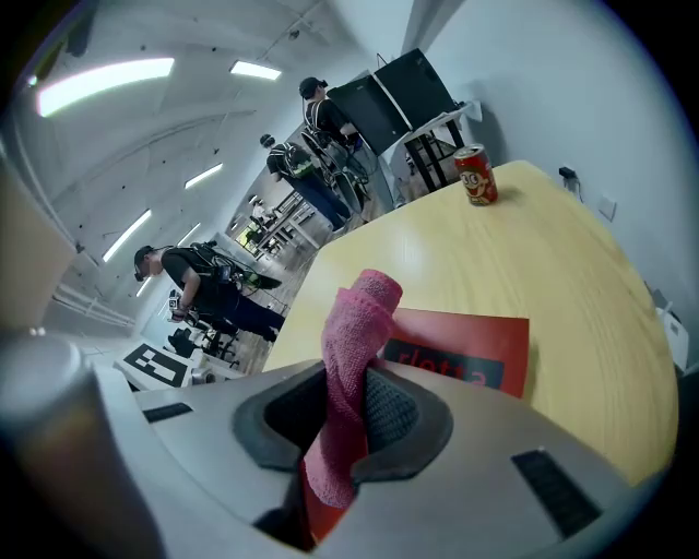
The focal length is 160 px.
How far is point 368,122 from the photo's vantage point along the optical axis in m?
0.75

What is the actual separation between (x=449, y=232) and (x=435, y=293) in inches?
4.47

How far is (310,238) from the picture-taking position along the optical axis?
2.76 meters

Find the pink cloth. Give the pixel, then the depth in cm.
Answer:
(357,317), 9.3 cm

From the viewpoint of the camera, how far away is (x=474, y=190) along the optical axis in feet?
0.66

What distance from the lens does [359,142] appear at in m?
1.11

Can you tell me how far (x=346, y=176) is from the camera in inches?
48.83

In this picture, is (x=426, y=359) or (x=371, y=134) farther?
(x=371, y=134)

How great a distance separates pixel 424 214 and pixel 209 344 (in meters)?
3.26

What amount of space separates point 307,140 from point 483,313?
161.2 cm

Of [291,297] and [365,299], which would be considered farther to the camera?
[291,297]

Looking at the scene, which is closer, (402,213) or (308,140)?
(402,213)

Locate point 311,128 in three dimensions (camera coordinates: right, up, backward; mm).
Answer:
(-283, 1166, -1035)

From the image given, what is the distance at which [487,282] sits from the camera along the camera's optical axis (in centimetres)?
15.3

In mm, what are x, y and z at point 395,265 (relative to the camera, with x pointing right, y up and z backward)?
(82, 15, -271)

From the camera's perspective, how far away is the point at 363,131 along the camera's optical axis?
2.466 feet

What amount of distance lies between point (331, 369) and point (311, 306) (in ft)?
0.97

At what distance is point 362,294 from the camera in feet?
0.32
